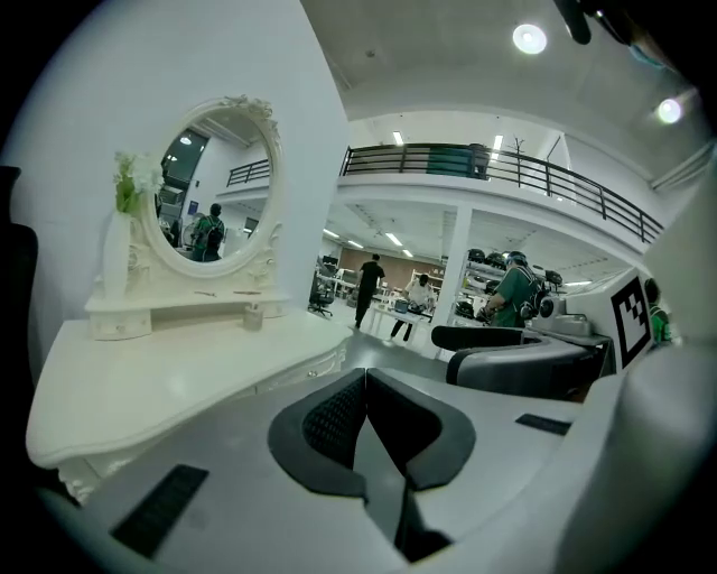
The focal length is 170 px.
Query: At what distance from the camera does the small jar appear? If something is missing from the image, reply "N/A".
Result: 0.50 metres
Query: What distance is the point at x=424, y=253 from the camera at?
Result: 4.68 metres
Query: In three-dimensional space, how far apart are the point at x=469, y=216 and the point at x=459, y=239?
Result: 0.38 metres
